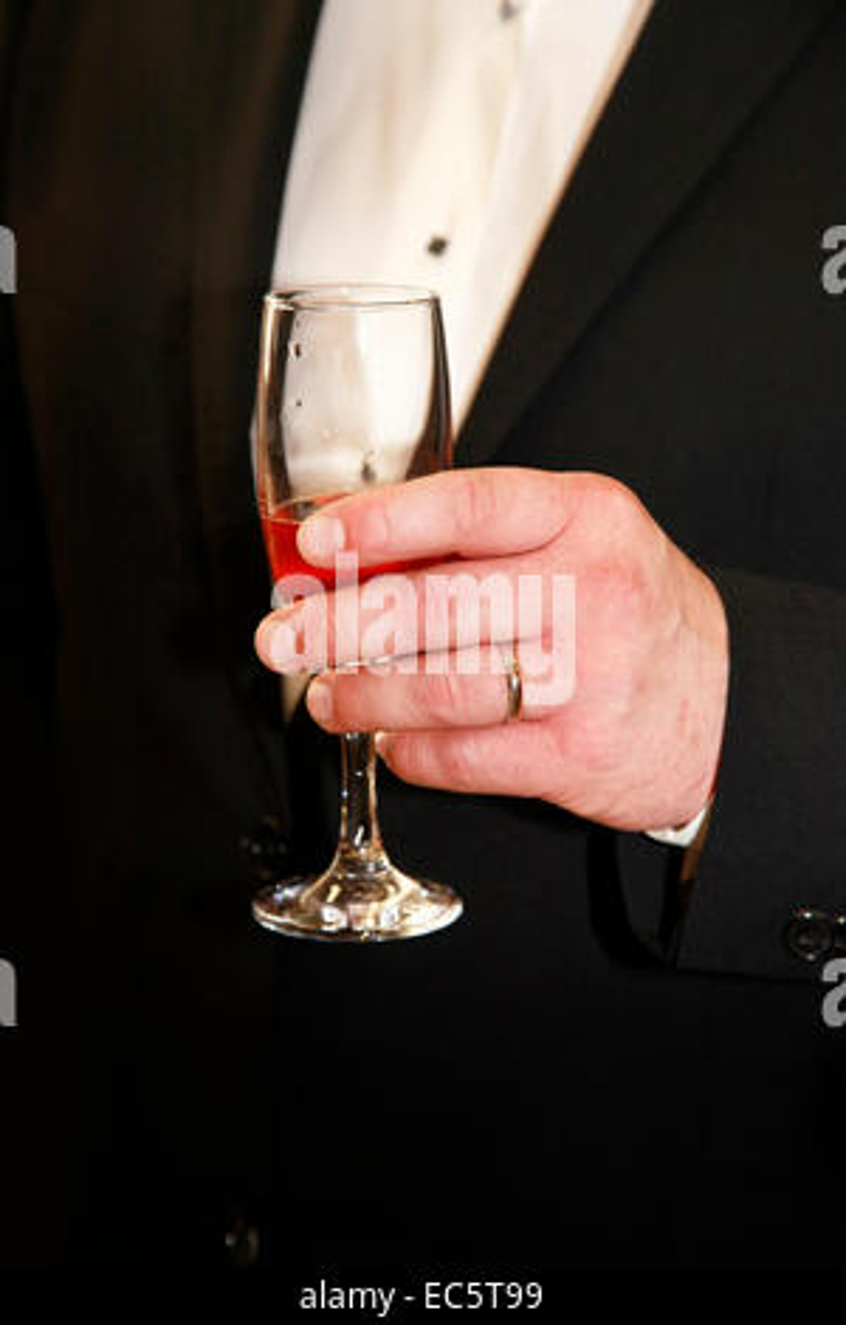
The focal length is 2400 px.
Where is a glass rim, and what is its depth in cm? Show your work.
Pixel: (348, 297)
Opposite edges: (266, 297), (435, 294)
Size in pixels = sqrt((435 - 266)^2 + (297 - 294)^2) = 169 px
Actual size: about 4.7 cm
Distance from the camera = focal length * actual size / size in pixels = 2400 * 4.7 / 169 = 66.7 cm
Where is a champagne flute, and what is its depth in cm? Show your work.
Pixel: (311, 460)
Opposite edges: (345, 286), (351, 940)
Size in pixels = sqrt((351 - 345)^2 + (940 - 286)^2) = 654 px
Actual size: about 18.2 cm
Distance from the camera = focal length * actual size / size in pixels = 2400 * 18.2 / 654 = 66.8 cm
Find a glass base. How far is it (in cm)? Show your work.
Pixel: (356, 906)
Opposite edges: (255, 906), (461, 906)
Size in pixels = 461 - 255 = 206 px
Actual size: about 6.2 cm
Distance from the camera = focal length * actual size / size in pixels = 2400 * 6.2 / 206 = 72.2 cm
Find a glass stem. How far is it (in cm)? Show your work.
Pixel: (359, 807)
Opposite edges: (356, 731), (359, 872)
Size in pixels = sqrt((359 - 356)^2 + (872 - 731)^2) = 141 px
Actual size: about 4.3 cm
Distance from the camera = focal length * actual size / size in pixels = 2400 * 4.3 / 141 = 73.2 cm
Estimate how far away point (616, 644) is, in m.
0.679
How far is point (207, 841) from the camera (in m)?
0.904
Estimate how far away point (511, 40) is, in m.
0.806
